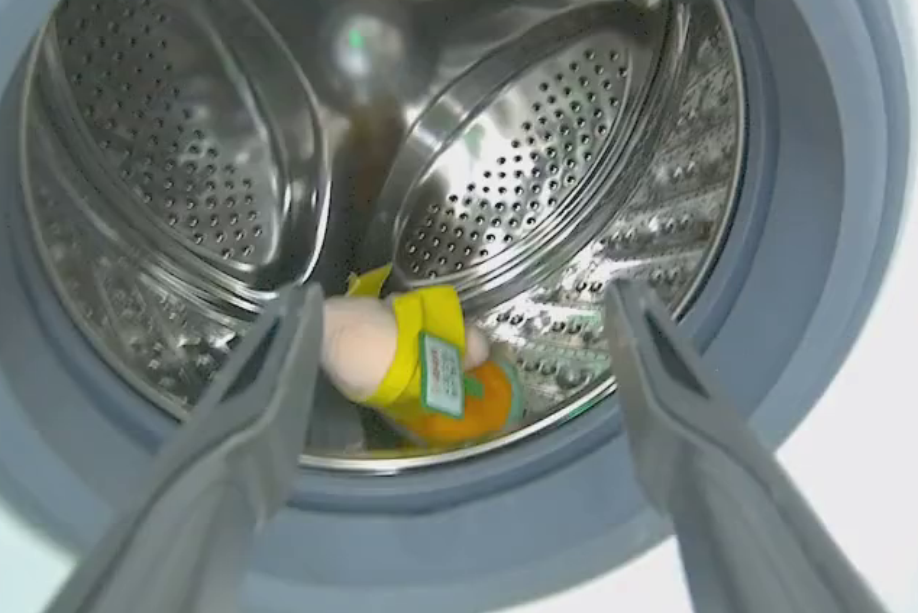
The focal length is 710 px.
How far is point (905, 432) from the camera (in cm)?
31.6
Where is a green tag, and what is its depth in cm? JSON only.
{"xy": [439, 354], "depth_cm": 44.7}
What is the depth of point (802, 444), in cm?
31.2
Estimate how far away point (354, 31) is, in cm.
55.0
